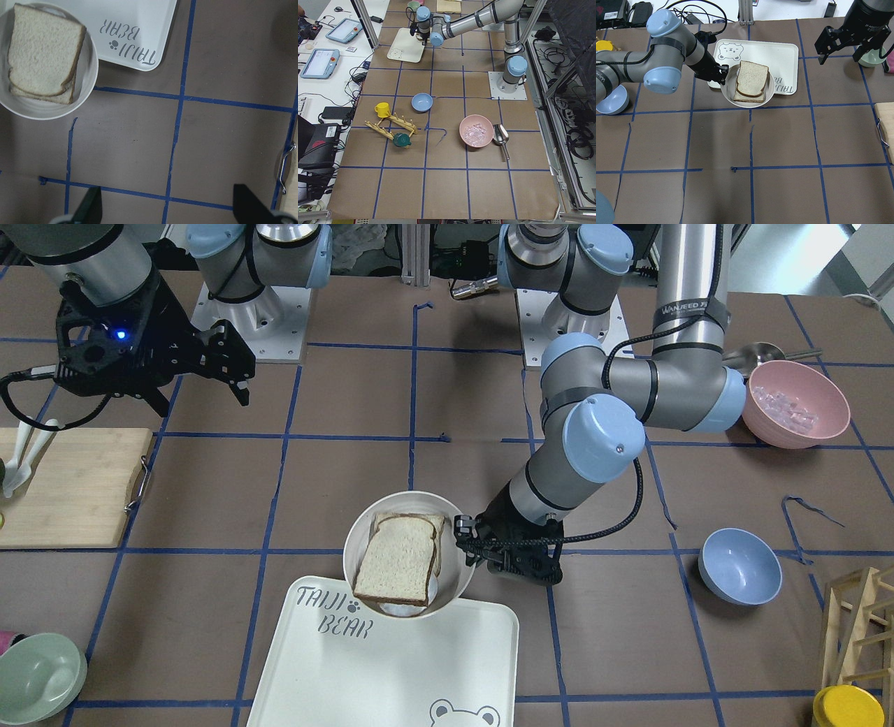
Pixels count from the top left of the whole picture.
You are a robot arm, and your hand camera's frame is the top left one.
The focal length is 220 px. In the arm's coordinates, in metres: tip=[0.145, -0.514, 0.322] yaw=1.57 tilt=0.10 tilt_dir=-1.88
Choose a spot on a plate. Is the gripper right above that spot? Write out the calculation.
Plate: at (88, 79)
Where the gripper would land: (170, 126)
Offset right in the image ≈ -0.138 m
Offset up in the image ≈ 0.100 m
Image right, in the arm's axes = (cos(yaw), sin(yaw)) = (cos(1.57), sin(1.57)) = (0.001, 1.000)
Image up, in the arm's axes = (-sin(yaw), cos(yaw)) = (-1.000, 0.001)
Move = offset right × image right + offset up × image up = -0.138 × (0.001, 1.000) + 0.100 × (-1.000, 0.001) = (-0.100, -0.138) m
Goal = tip + move = (0.145, -0.514) + (-0.100, -0.138) = (0.045, -0.652) m
Length of the move = √((-0.100)² + (-0.138)²) = 0.170 m
Lined up (within 0.02 m)? 0.170 ≥ 0.02, so no
